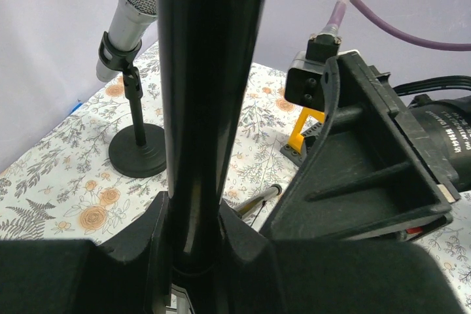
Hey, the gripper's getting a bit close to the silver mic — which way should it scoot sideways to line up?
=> left
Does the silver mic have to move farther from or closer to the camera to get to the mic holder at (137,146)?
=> farther
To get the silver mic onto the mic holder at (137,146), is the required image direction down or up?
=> down
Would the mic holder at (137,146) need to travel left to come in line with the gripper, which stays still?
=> no
